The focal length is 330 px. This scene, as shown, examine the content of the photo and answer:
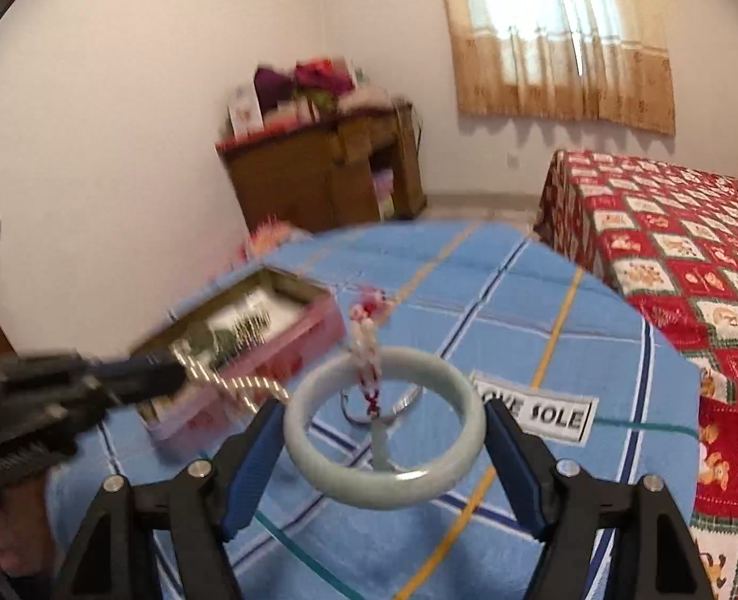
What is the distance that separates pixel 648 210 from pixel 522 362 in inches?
20.04

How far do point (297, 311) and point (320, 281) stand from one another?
0.200 feet

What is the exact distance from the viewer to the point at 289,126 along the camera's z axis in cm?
111.0

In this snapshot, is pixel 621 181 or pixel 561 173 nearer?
pixel 621 181

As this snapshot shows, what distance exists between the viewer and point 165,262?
1.128 metres

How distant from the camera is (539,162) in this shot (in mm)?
1782

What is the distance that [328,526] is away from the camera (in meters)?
0.150

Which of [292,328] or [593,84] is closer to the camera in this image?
[292,328]

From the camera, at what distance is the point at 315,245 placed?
18.69 inches

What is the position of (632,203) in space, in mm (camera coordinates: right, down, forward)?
(511, -199, 460)

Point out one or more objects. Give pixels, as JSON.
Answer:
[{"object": "pale jade bangle", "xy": [369, 484]}, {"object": "small pale charm", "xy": [383, 445]}, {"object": "red cord", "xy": [367, 339]}]

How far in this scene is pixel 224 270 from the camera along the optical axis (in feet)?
4.652

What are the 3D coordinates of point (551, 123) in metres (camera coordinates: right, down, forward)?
(1.132, -1.143, 1.591)

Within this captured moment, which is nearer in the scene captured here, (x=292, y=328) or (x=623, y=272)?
(x=292, y=328)

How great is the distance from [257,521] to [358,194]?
1353mm

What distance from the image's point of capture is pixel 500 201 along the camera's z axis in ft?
6.732

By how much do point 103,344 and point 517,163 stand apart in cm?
242.9

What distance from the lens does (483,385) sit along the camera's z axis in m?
0.213
